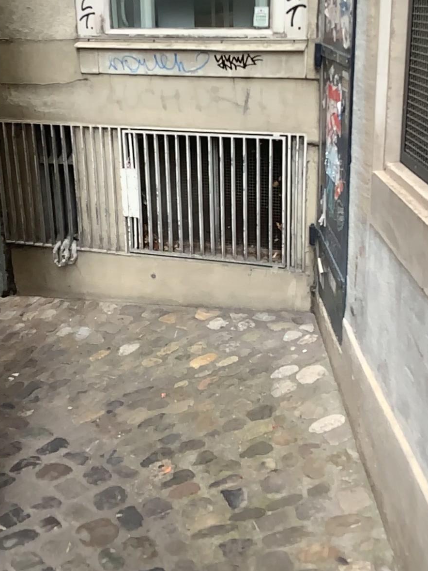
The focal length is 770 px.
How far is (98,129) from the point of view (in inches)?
137

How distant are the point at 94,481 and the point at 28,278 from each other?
1.69m

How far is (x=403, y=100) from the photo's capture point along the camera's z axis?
2020mm

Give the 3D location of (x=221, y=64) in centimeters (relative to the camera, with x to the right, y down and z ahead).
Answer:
(3, -92, 315)

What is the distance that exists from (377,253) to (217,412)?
0.93 m

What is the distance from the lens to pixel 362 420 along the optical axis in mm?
2392

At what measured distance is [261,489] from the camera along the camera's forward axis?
2362 mm

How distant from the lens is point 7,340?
3.50 m

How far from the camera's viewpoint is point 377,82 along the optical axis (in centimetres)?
209

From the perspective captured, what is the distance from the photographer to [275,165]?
334 cm

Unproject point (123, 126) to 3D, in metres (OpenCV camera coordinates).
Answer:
(-0.40, -0.71, 3.39)

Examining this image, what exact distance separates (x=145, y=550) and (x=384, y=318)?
909mm

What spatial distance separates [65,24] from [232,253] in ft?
4.14

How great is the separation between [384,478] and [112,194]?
1.95 m

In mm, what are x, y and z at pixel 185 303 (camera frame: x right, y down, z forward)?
(-135, 84, 3609)

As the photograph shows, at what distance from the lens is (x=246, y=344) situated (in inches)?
127

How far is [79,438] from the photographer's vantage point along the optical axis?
106 inches
